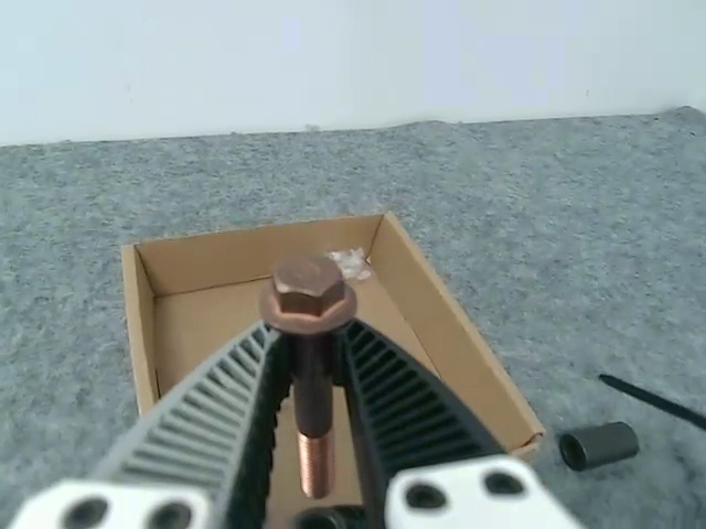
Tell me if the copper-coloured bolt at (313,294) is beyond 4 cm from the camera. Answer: Yes.
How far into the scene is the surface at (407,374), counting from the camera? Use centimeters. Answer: 9.9 cm.
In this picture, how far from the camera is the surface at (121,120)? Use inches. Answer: 18.9 in.
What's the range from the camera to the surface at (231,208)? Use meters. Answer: 0.421 m.
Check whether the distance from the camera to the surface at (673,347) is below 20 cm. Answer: No.
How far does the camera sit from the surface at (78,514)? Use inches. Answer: 2.7 in.
